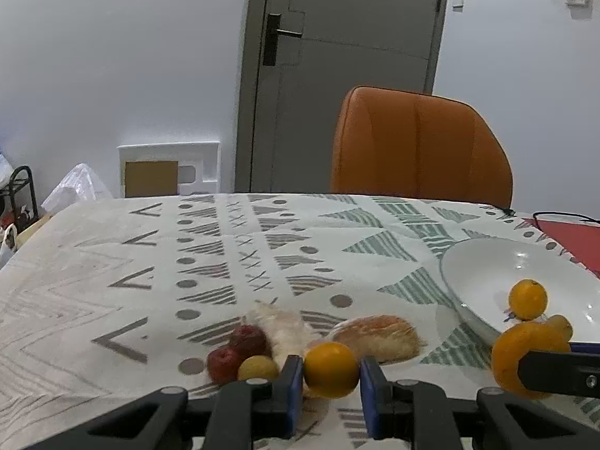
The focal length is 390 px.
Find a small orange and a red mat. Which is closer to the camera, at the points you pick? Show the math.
Small orange: at (331, 370), depth ≈ 14.5 cm
Red mat: at (599, 242), depth ≈ 60.2 cm
Depths: 14.5 < 60.2
Closer: small orange
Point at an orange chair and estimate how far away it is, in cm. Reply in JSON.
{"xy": [418, 147], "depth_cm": 85.5}
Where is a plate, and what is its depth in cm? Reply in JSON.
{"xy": [473, 267], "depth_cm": 37.0}
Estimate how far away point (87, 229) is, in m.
0.393
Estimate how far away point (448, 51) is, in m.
1.522
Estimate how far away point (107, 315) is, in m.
0.267
